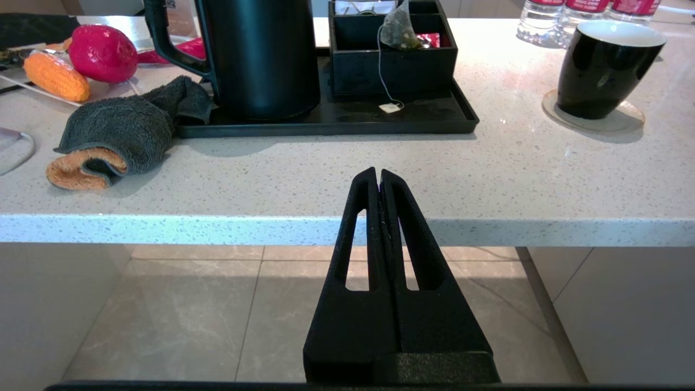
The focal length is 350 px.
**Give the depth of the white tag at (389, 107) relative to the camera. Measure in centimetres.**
Roughly 46.0 centimetres from the viewpoint.

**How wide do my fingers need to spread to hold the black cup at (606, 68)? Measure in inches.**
roughly 3.4 inches

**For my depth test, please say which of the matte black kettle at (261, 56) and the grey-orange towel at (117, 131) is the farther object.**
It's the matte black kettle.

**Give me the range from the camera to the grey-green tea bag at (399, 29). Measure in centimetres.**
About 43.4 centimetres.

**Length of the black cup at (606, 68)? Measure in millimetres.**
Roughly 123 millimetres.

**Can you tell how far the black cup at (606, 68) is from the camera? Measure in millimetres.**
403 millimetres from the camera.

